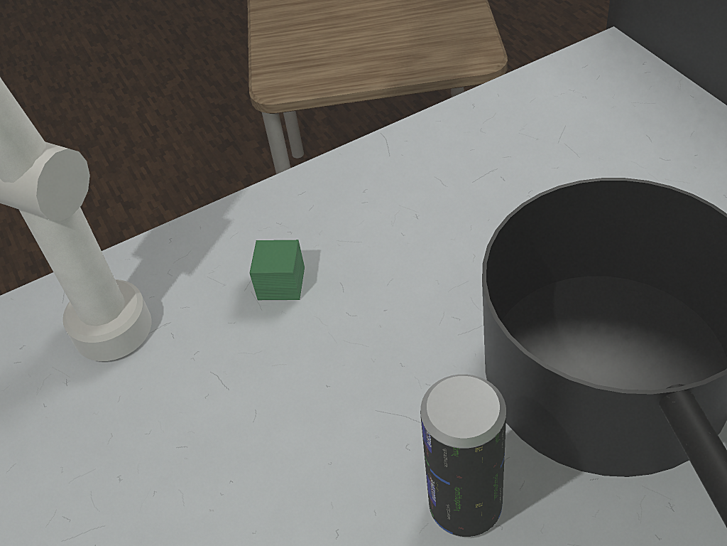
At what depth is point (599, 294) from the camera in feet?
2.465

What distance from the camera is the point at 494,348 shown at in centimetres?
63.5

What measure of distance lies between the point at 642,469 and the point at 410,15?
3.689 ft

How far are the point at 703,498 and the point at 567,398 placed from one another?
13.9 cm

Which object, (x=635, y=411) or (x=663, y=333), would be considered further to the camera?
(x=663, y=333)

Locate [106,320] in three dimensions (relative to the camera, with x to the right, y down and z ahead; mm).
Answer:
(-217, 41, 742)

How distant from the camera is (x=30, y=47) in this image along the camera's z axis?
247.3 centimetres

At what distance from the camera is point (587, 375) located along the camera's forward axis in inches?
27.55

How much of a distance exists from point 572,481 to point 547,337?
0.129m

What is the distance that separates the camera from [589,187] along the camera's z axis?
2.260ft

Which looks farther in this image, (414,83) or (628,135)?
(414,83)

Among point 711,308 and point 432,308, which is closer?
point 711,308

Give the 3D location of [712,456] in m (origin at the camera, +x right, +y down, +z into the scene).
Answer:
(0.204, 0.107, 0.513)

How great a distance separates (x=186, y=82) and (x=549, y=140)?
1587 millimetres

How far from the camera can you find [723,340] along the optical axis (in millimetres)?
702

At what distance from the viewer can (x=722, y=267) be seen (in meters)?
0.674

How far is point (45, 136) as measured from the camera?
220.1cm
